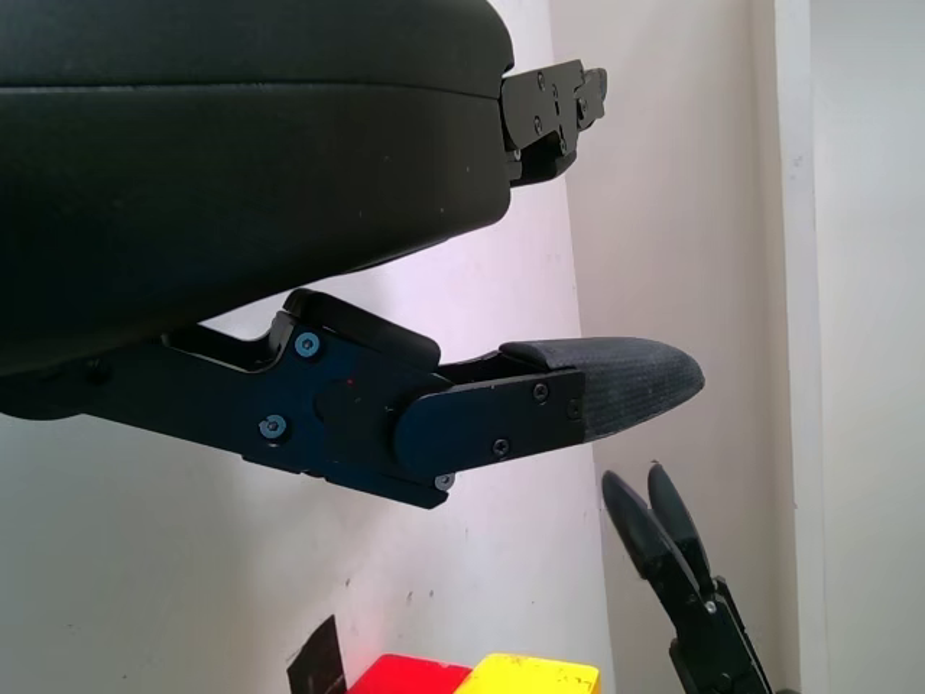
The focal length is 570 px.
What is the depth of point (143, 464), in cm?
13.8
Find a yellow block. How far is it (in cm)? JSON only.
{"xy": [499, 673], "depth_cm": 19.6}
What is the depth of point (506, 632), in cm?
31.6
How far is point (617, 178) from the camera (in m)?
0.42
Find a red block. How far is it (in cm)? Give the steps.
Pixel: (393, 673)
Opposite edges: (364, 674), (467, 674)
Apparent size = 467 - 364 = 103 px
Physical size: about 3.8 cm
Depth = focal length * physical size / apparent size = 570 * 3.8 / 103 = 21.0 cm
